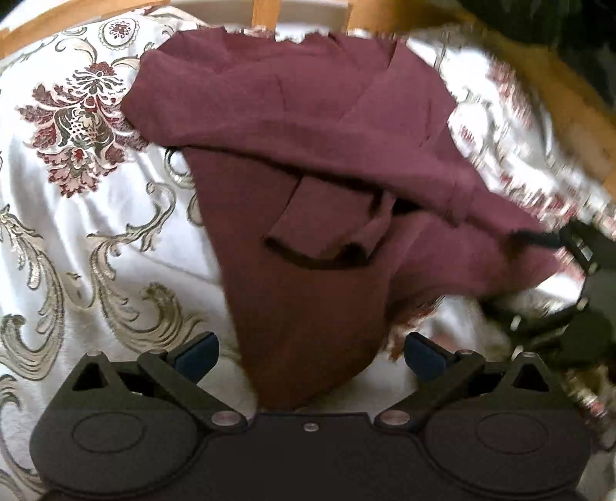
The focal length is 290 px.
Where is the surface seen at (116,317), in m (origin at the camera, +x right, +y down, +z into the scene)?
(-0.128, 0.034, 0.156)

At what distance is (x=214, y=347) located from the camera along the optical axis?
4.98 inches

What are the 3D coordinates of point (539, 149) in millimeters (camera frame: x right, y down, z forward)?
(425, -217, 377)

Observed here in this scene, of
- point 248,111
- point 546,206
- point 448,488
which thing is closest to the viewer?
point 448,488

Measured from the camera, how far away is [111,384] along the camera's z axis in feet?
0.21

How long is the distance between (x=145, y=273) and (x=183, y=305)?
3.3cm

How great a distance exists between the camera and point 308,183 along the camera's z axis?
0.801ft

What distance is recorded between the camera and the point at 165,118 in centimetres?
24.3

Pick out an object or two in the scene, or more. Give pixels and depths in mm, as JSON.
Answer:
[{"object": "floral bedspread", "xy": [77, 239], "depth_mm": 163}]

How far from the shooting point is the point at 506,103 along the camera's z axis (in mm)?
360

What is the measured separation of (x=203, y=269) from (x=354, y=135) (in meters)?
0.17

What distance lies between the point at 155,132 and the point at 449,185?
0.29 m

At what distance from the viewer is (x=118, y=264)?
16.1cm

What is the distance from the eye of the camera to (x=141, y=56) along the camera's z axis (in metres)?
0.23

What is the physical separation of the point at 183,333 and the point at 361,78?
0.37 meters

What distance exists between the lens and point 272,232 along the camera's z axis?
212 mm

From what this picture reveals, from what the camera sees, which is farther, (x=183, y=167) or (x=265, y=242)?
(x=183, y=167)

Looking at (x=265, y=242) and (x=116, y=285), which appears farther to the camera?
(x=265, y=242)
